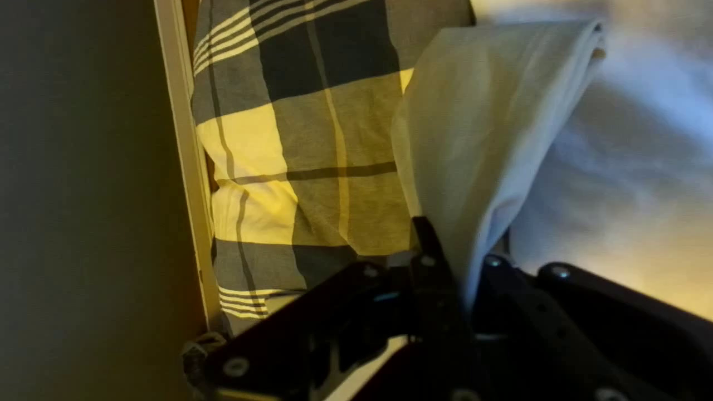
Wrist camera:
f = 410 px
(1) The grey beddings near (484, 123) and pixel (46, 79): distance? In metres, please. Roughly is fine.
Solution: Roughly 1.5 m
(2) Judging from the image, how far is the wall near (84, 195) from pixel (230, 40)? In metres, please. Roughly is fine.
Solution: Roughly 1.2 m
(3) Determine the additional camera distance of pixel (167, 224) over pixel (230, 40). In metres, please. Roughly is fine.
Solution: Roughly 1.2 m
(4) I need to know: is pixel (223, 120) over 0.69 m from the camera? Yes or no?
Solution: No
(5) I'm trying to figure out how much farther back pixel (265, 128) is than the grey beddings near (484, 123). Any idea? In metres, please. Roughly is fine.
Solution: Roughly 0.3 m
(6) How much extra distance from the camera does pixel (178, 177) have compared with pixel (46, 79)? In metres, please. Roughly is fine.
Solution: Roughly 0.4 m
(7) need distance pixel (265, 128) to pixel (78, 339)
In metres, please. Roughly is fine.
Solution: Roughly 1.4 m
